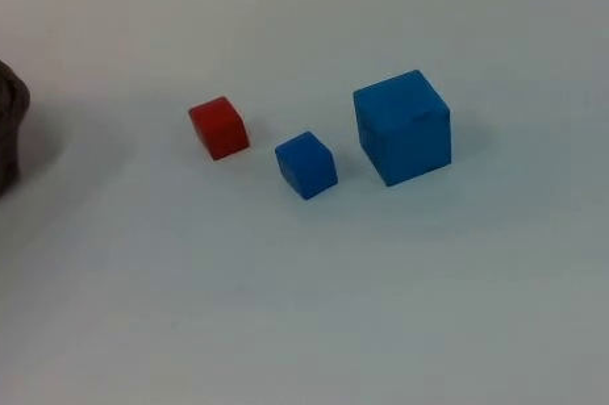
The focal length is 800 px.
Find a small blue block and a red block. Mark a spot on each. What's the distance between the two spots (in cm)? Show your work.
Small blue block: pixel (305, 165), depth ≈ 52.7 cm
Red block: pixel (217, 129), depth ≈ 55.8 cm
Gap in the image plane ≈ 7.0 cm
Depth gap = 55.8 - 52.7 = 3.1 cm
Distance = sqrt(gap in the image plane^2 + depth gap^2) = sqrt(7.0^2 + 3.1^2) = 7.7 cm
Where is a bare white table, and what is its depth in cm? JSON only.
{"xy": [572, 334], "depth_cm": 45.9}
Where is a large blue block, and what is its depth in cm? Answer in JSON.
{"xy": [404, 126], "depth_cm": 51.3}
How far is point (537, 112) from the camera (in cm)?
58.6
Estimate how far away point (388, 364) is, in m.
0.454
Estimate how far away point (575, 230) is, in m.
0.510
